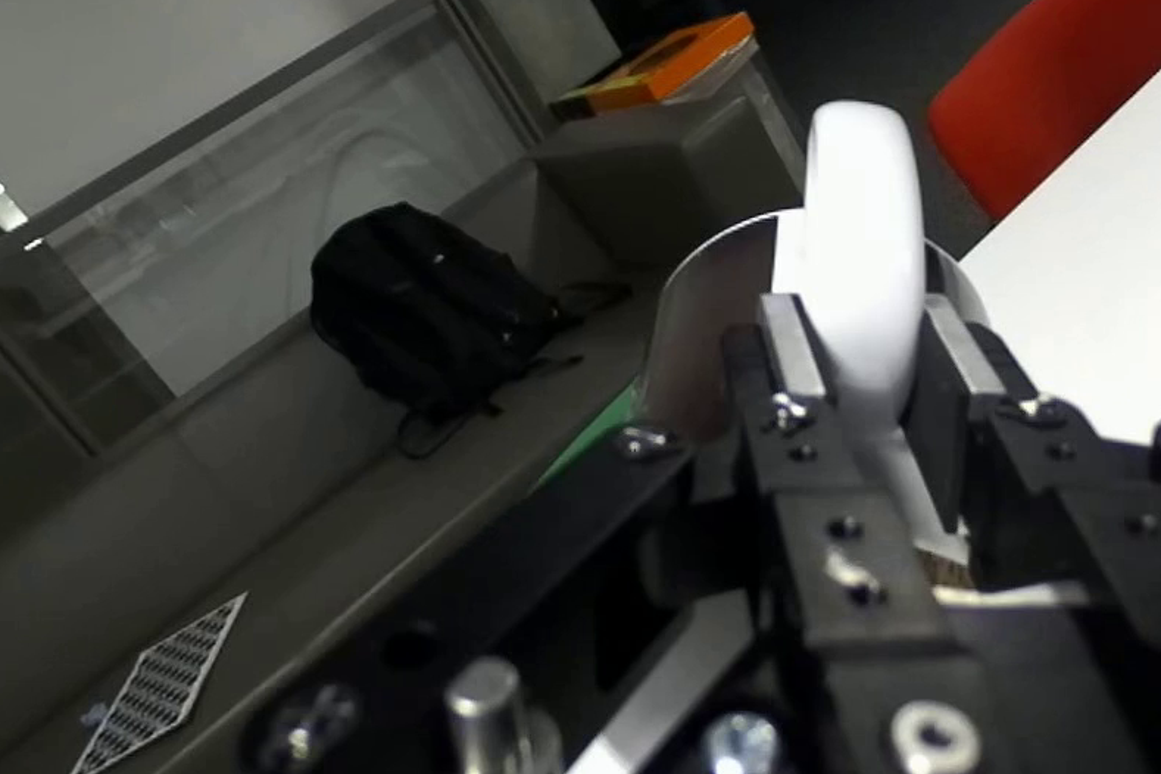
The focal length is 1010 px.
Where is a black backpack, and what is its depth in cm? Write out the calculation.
Position in the image: (437, 320)
Edge pixels: (363, 382), (483, 244)
Span in the image = sqrt((483 - 363)^2 + (382 - 244)^2) = 183 px
Actual span ≈ 34.6 cm
Depth = focal length * actual span / span in the image = 1010 * 34.6 / 183 = 191.0 cm
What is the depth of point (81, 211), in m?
2.26
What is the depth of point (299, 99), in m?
2.51
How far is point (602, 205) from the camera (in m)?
2.02
